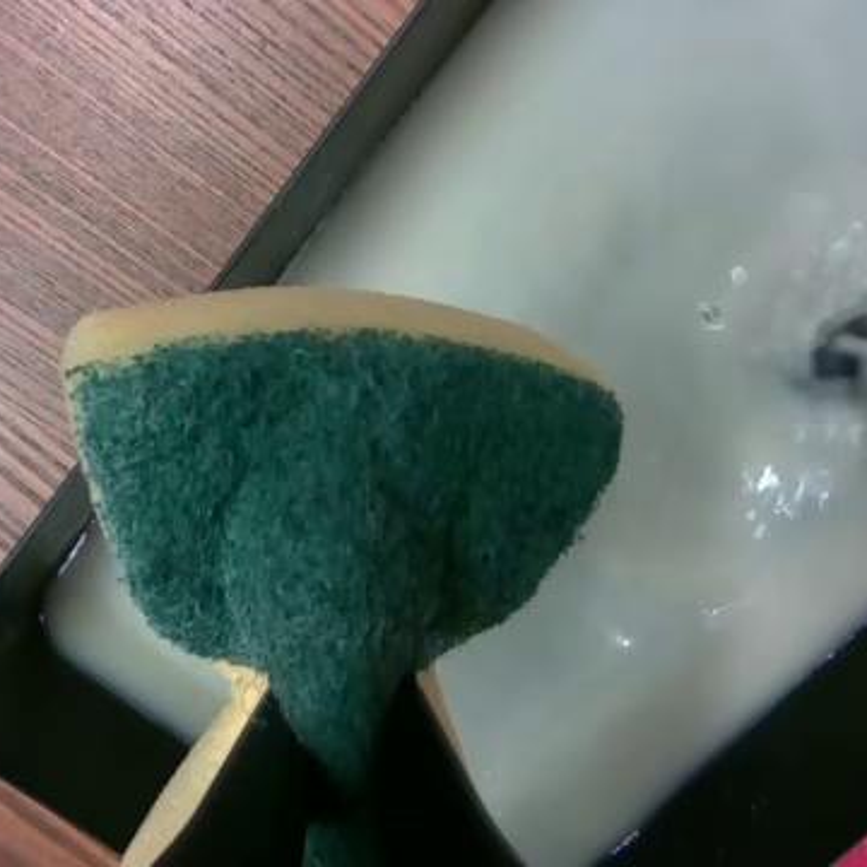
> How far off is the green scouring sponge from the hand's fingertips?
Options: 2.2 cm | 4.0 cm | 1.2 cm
4.0 cm
